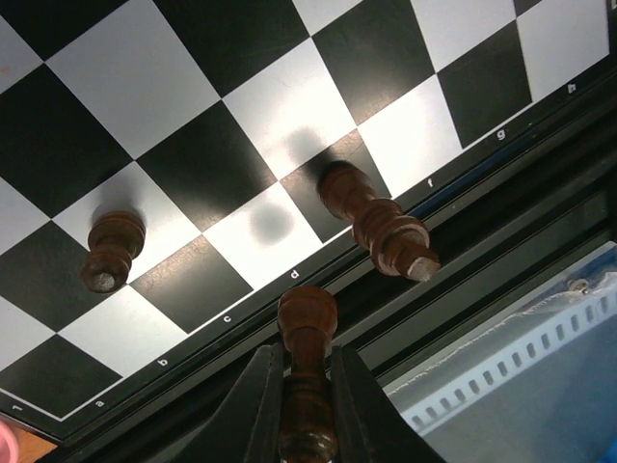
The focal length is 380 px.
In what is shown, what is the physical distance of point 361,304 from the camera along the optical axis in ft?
0.64

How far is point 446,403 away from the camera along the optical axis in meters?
0.25

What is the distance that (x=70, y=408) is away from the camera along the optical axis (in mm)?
149

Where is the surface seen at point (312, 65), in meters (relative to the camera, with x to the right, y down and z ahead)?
(0.002, -0.050, 0.112)

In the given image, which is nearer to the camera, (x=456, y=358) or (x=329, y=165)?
(x=329, y=165)

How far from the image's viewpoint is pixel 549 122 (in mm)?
174

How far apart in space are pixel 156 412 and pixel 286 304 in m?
0.15

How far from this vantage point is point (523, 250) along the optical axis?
0.20m

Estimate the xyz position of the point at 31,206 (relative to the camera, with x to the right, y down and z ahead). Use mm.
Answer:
(-81, -8, 110)

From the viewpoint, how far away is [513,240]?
194 millimetres

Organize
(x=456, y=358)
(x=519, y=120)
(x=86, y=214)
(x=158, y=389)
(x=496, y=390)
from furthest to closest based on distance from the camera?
(x=496, y=390) → (x=456, y=358) → (x=158, y=389) → (x=519, y=120) → (x=86, y=214)

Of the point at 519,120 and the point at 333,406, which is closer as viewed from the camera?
the point at 333,406

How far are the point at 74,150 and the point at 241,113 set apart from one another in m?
0.05

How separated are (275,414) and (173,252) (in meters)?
0.08

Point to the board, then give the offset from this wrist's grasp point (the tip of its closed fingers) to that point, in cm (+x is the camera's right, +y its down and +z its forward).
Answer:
(193, 58), offset (-3.1, -8.3, 0.8)

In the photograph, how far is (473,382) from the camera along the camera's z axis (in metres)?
0.24

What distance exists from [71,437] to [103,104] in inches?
5.39

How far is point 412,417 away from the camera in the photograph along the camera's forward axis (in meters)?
0.24
